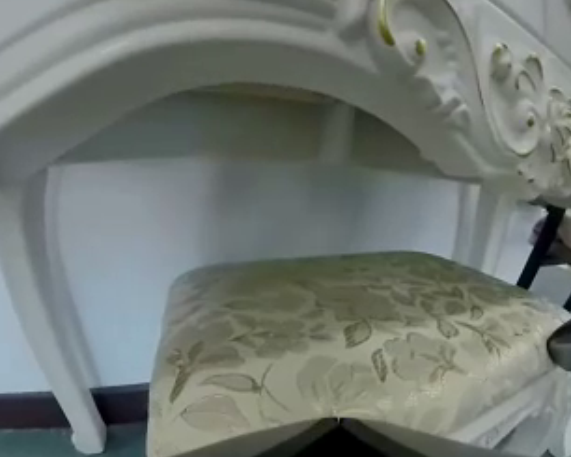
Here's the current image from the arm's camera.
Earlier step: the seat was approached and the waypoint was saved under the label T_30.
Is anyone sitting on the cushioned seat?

No, it's empty.

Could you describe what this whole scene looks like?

A padded seat sits beneath an ornate white table or desk with curved legs and carved, gold-touched decoration. Behind it is a pale wall with a dark baseboard, and a bit of greenish floor shows at the lower left. The dark tips of a gripper poke in at the bottom edge.

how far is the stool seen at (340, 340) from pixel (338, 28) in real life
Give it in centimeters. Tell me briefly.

Somewhere around 13.5 cm.

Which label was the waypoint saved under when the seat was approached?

The waypoint was saved under the label T_30.

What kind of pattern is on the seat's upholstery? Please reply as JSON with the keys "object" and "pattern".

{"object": "seat upholstery", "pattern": "flowers and leaves"}

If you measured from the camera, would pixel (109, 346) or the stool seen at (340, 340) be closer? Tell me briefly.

Looks like the stool seen at (340, 340).

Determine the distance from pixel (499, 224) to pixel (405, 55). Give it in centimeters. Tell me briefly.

About 67.7 cm apart.

